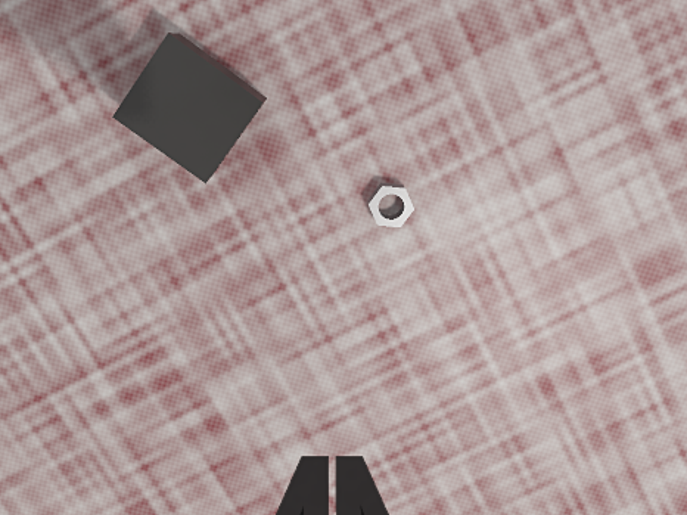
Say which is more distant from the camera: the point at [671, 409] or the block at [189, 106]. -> The point at [671, 409]
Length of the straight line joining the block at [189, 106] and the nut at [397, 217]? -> Approximately 7 centimetres
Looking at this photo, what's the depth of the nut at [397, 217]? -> Approximately 26 centimetres
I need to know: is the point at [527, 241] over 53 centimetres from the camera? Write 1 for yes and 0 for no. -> 0
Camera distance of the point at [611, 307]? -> Approximately 27 centimetres
